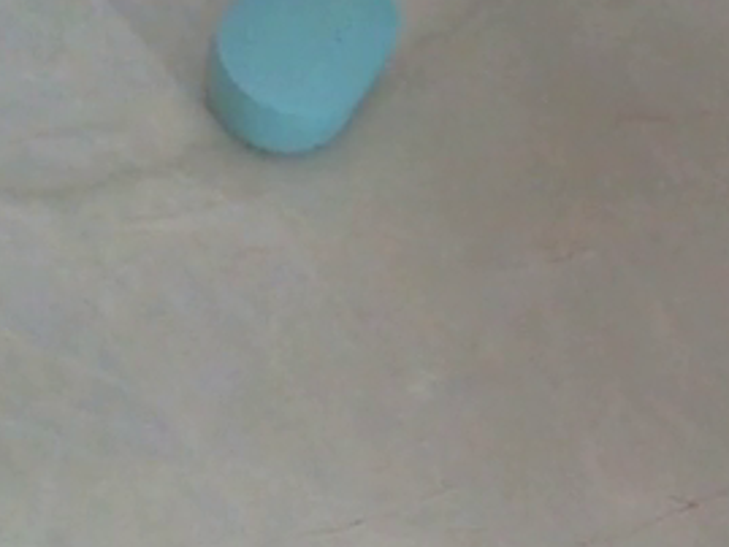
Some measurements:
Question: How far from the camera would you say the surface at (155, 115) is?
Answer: 29.5 cm

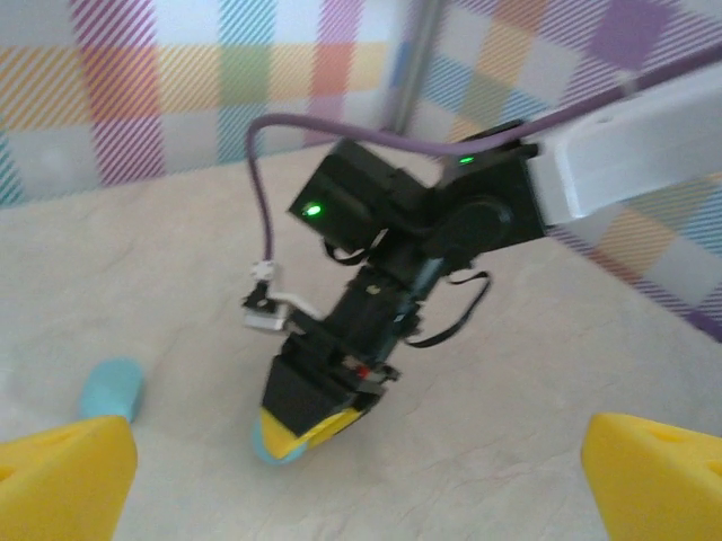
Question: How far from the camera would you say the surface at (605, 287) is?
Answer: 65.6 cm

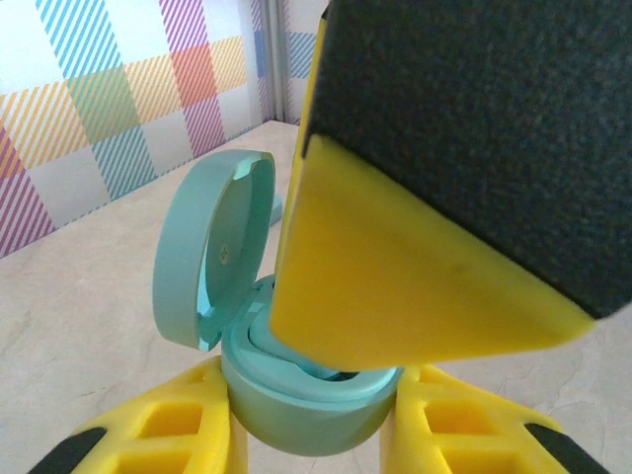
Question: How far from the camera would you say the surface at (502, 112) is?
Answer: 3.2 cm

